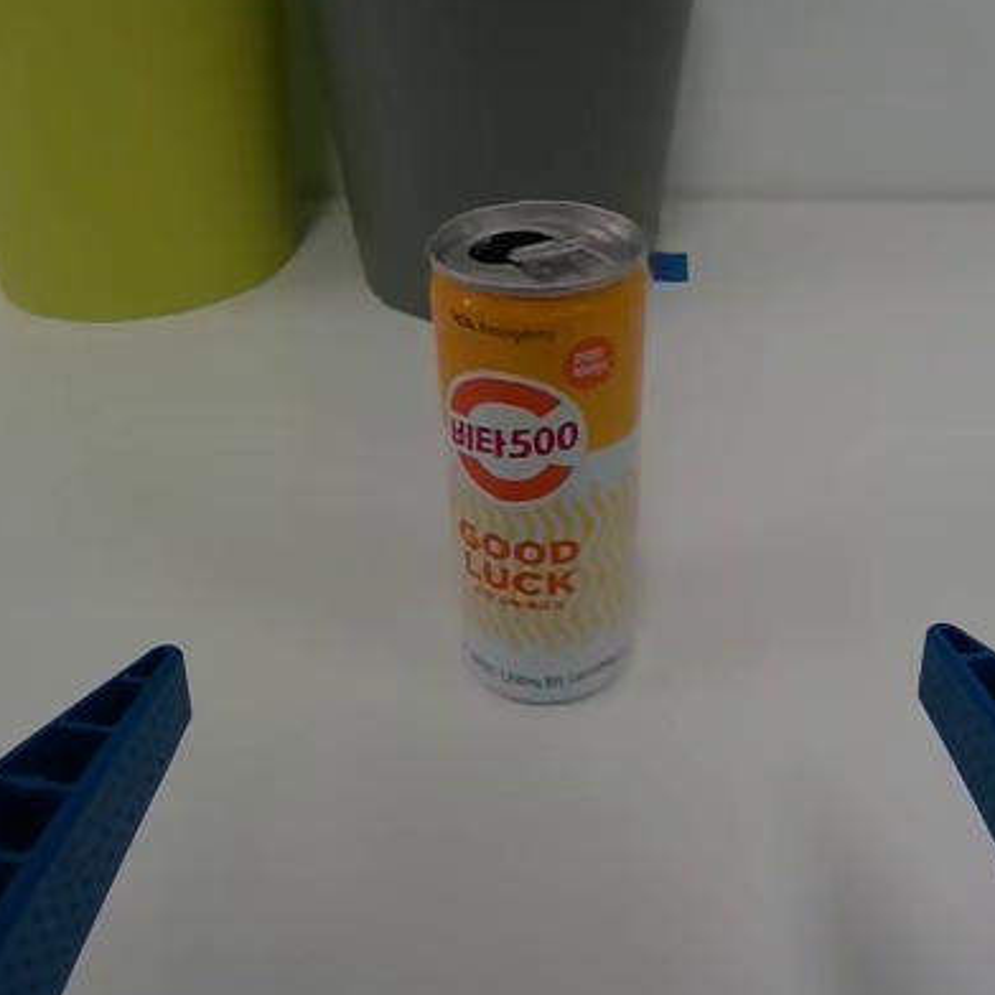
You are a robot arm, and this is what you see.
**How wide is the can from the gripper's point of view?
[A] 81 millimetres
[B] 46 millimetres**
B

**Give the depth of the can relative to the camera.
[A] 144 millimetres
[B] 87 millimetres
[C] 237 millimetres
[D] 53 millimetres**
C

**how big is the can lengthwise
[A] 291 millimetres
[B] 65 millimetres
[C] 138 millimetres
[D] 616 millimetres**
C

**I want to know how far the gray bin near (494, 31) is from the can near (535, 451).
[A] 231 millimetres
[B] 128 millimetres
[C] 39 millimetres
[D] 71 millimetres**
A

